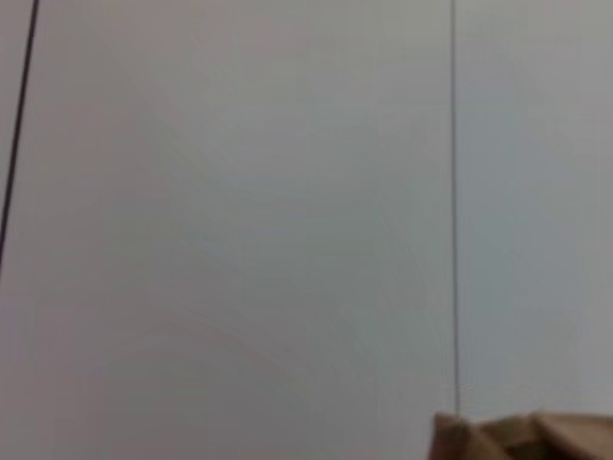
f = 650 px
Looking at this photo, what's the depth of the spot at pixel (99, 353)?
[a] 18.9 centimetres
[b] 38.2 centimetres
b
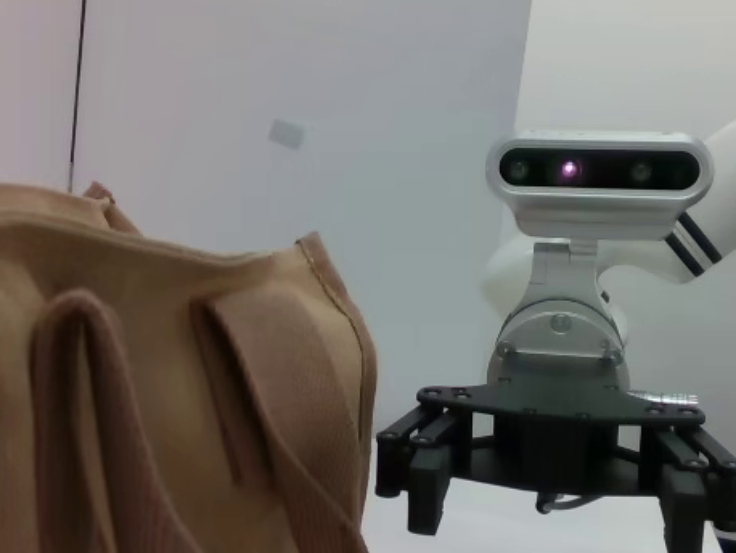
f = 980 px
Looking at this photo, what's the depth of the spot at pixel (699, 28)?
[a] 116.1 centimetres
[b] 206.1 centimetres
b
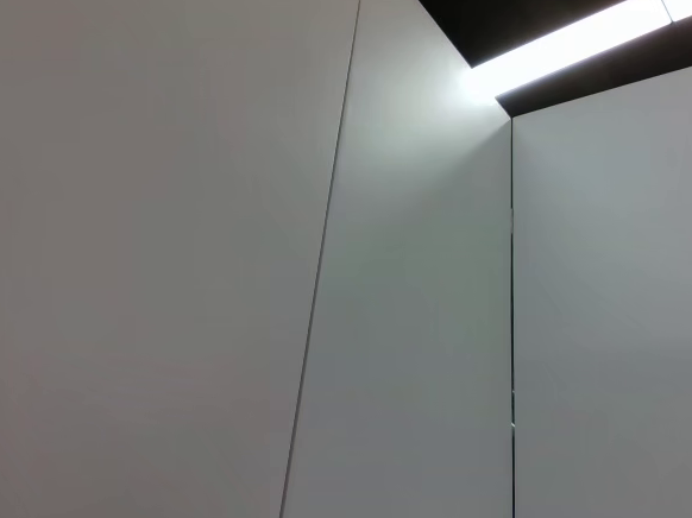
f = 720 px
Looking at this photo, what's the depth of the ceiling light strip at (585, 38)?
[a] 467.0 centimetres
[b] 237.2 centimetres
b
